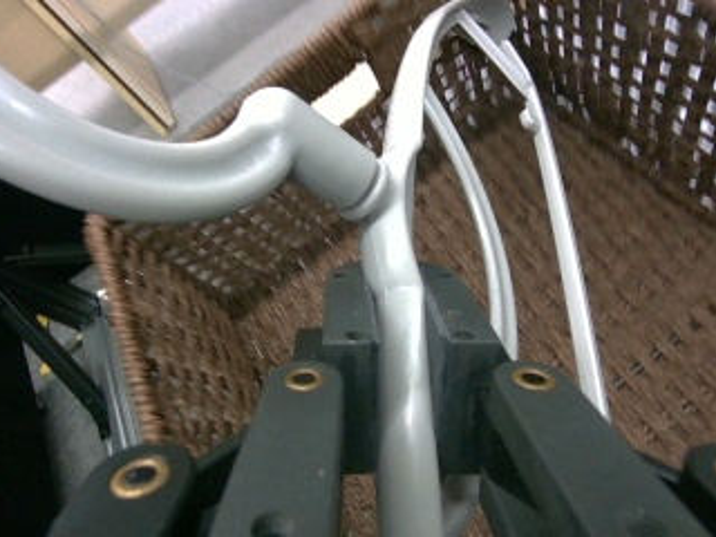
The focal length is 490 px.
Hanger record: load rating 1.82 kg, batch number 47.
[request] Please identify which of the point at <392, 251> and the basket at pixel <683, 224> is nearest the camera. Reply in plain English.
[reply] Of the point at <392, 251> and the basket at pixel <683, 224>, the lower depth value goes to the point at <392, 251>.
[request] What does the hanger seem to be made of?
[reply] Smooth plastic.
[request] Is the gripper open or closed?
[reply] Closed, gripping something.
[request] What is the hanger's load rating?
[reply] The hanger's load rating is 1.82 kg.
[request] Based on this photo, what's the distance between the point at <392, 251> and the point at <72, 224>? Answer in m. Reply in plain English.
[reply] Going straight from the point at <392, 251> to the point at <72, 224> covers 1.23 metres.
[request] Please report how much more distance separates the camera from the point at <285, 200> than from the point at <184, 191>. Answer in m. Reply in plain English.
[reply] The depth of the point at <285, 200> minus the depth of the point at <184, 191> comes out to 0.22 metres.
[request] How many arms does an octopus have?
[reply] An octopus has eight arms.
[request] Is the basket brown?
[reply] Yes, it's brown.
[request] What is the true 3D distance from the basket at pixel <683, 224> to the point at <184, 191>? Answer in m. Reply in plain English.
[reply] Measured point to point, the basket at pixel <683, 224> and the point at <184, 191> are 0.26 metres apart.
